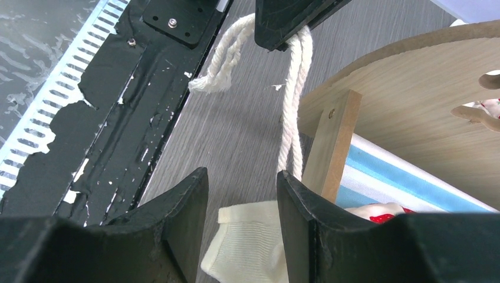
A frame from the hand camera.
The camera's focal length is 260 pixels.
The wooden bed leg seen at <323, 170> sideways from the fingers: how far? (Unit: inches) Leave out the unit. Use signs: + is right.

+2.6

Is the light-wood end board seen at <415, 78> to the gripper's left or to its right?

right

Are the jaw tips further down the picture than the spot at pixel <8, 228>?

no

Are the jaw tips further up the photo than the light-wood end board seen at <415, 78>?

no

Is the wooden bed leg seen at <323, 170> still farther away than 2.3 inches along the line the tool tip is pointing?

no

